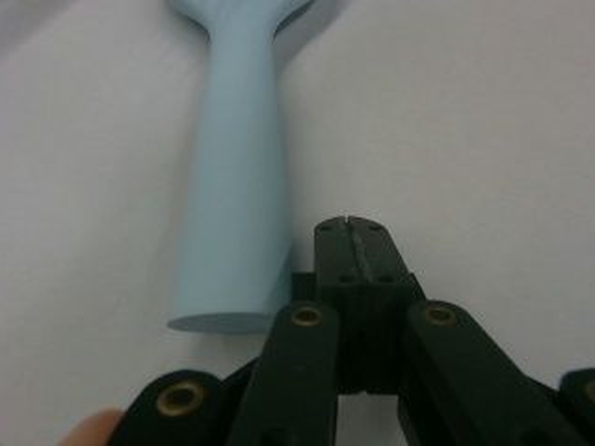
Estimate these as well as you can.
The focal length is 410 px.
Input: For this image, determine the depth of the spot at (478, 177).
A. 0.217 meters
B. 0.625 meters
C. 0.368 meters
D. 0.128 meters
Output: D. 0.128 meters
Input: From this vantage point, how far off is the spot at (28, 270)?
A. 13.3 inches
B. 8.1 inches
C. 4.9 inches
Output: C. 4.9 inches
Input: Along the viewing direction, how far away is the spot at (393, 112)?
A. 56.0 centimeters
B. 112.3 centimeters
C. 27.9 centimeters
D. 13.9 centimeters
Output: D. 13.9 centimeters
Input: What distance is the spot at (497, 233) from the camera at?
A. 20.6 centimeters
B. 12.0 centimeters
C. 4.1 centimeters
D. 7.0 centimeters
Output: B. 12.0 centimeters
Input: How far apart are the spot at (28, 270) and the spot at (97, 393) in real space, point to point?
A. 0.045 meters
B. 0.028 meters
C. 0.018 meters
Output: A. 0.045 meters
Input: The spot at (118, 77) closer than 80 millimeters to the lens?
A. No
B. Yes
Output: A. No
